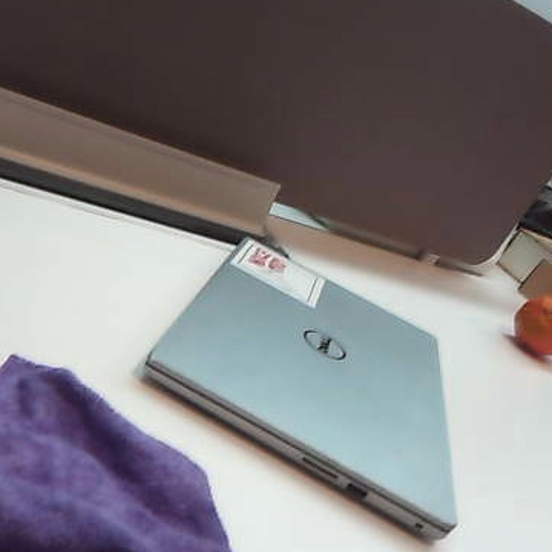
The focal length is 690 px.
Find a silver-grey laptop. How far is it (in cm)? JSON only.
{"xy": [278, 350], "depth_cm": 54.6}
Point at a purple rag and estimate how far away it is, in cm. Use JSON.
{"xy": [63, 496], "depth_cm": 30.6}
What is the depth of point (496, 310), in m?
0.985
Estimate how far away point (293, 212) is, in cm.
97.0
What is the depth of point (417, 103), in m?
0.849
